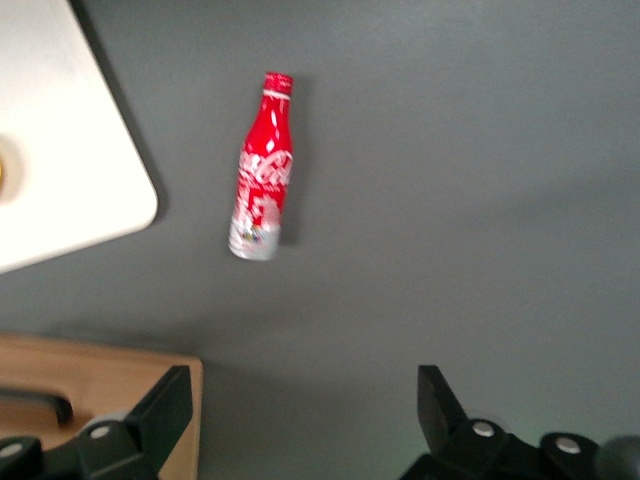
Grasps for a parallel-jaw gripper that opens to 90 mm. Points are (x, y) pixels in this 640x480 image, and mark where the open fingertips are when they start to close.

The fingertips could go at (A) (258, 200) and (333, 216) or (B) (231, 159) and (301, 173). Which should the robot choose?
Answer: B

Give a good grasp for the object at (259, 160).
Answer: [[231, 162], [300, 175]]

